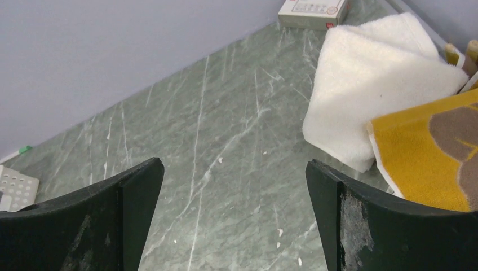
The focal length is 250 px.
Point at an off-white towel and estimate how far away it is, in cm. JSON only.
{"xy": [372, 79], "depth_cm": 30.1}
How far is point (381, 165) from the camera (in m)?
0.272
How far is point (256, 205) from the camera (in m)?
0.343
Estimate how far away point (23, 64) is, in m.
0.476
